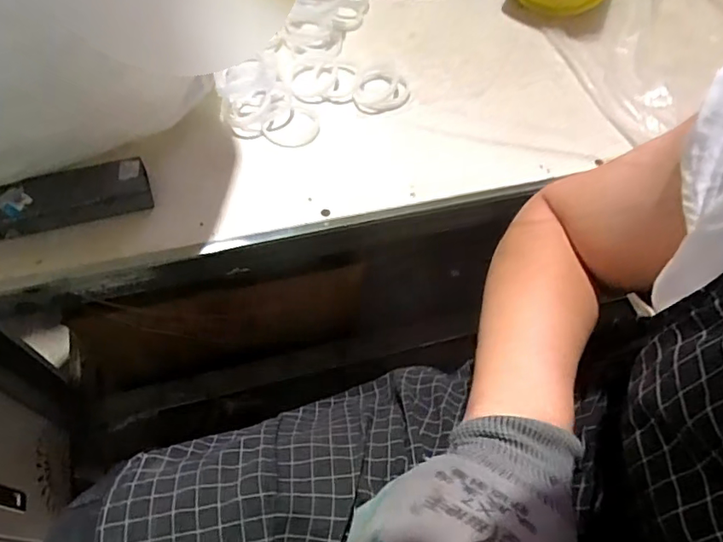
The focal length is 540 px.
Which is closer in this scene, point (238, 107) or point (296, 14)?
point (238, 107)

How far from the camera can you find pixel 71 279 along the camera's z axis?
516mm

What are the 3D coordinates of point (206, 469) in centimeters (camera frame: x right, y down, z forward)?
(-11.2, 14.4, 39.0)

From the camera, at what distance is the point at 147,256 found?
0.531 m

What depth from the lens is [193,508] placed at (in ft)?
1.208

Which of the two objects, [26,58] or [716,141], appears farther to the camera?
[26,58]

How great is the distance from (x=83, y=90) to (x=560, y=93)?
58.9 centimetres

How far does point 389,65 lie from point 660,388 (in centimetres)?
59.6

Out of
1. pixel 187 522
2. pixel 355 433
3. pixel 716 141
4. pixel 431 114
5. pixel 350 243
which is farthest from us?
pixel 431 114

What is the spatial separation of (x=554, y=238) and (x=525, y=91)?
1.417ft

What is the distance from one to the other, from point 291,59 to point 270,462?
0.543m

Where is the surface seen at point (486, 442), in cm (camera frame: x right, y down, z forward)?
(6.5, 9.0, 28.7)

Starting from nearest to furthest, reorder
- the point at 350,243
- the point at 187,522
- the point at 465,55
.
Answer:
1. the point at 187,522
2. the point at 350,243
3. the point at 465,55

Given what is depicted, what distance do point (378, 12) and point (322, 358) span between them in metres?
0.594

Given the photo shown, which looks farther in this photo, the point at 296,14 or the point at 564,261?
the point at 296,14

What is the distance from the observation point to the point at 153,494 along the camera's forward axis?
373mm

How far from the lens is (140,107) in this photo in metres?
0.503

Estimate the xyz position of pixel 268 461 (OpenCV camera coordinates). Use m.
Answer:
(-0.069, 0.141, 0.401)

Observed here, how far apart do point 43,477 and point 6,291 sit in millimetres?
387

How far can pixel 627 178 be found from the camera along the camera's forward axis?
1.207ft

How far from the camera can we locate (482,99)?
0.724m

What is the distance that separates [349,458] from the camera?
41.1 cm

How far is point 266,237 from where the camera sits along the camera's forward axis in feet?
1.788
